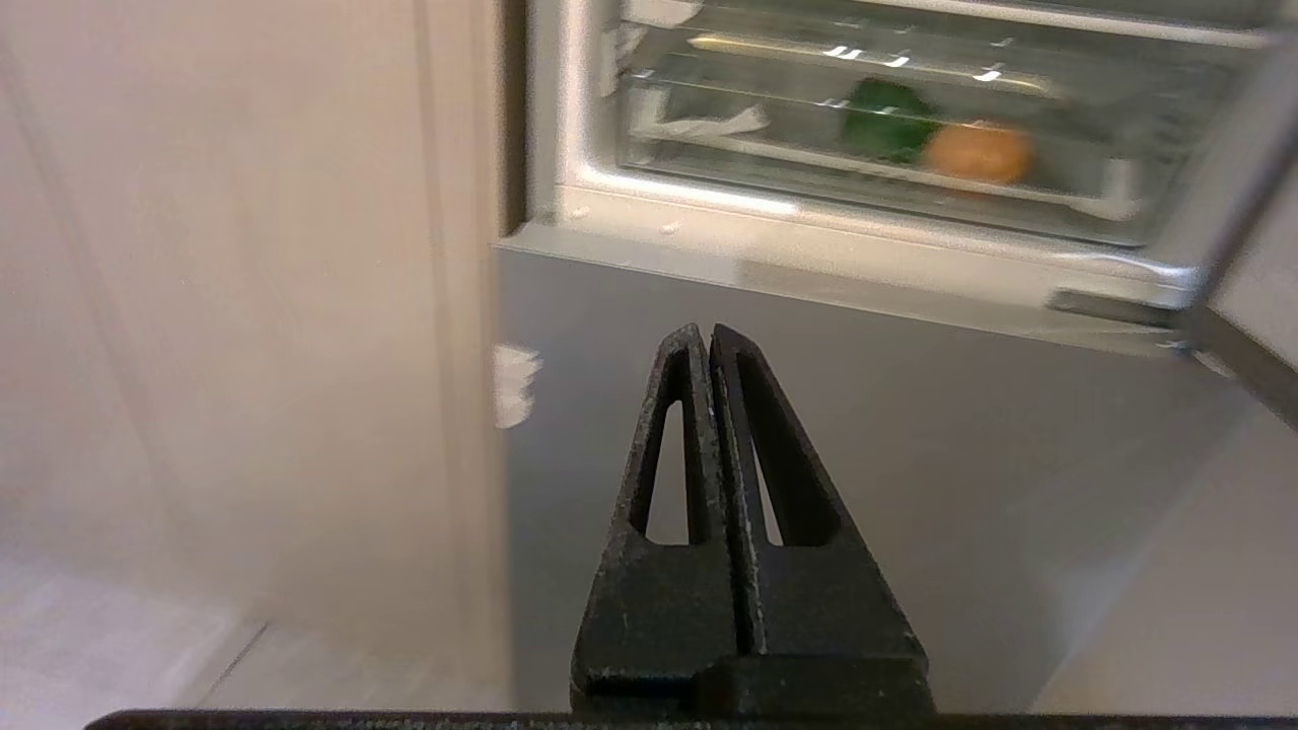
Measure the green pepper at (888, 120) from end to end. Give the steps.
True size ≈ 7.5 cm
Edge pixels: (846, 110), (934, 132)
Apparent size = √((934 - 846)² + (132 - 110)²) = 91 px
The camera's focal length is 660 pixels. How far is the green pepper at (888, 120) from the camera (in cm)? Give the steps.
Depth = focal length · true size / apparent size = 660 · 7.5 / 91 = 54.4 cm
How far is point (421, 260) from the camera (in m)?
0.663
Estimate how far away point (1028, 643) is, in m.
0.642
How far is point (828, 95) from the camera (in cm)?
53.7
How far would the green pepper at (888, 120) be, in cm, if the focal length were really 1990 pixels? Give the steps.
Depth = focal length · true size / apparent size = 1990 · 7.5 / 91 = 164.0 cm
